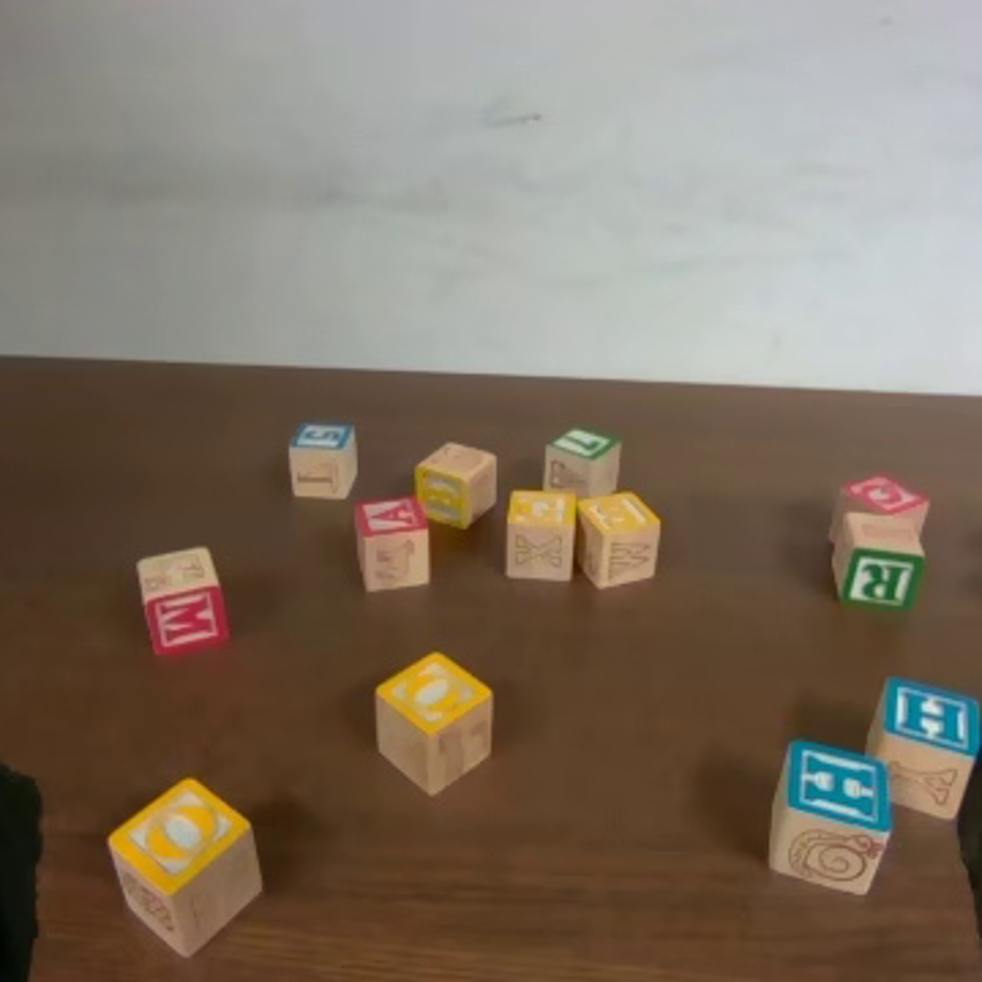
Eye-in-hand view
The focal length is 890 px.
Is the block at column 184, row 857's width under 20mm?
no
